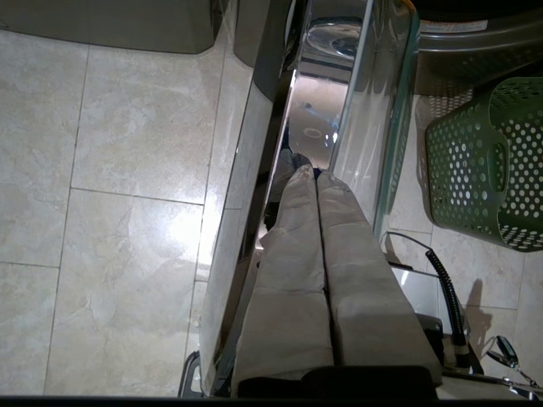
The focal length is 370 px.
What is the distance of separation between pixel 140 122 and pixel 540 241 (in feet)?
3.38

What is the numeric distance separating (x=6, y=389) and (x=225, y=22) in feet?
3.67

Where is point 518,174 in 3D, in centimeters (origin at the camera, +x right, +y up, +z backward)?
(68.4, 7.9, -98.6)

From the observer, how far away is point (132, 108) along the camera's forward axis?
0.97 metres

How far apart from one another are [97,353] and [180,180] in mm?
513

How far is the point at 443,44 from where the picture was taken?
73.8cm

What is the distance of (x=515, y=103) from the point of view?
941 mm

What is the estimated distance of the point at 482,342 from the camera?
111.3cm

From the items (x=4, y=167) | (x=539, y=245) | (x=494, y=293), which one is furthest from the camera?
(x=494, y=293)

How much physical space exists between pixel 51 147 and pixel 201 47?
1.513ft

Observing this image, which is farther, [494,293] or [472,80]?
[494,293]

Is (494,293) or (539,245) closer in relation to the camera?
(539,245)

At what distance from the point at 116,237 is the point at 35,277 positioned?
0.23m

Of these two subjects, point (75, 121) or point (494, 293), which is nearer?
point (75, 121)

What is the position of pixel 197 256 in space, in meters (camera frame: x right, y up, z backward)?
(-0.201, -0.145, -0.994)

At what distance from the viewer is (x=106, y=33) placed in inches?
33.36

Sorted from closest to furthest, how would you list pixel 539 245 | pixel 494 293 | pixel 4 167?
pixel 539 245
pixel 4 167
pixel 494 293

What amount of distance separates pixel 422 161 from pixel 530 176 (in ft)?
0.91

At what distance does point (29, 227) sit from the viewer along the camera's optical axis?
0.94 m

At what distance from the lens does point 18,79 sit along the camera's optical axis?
0.94 m

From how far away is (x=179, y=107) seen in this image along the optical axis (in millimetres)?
981

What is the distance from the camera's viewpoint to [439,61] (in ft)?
2.66

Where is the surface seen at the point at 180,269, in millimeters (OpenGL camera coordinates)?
(-247, -178, -990)
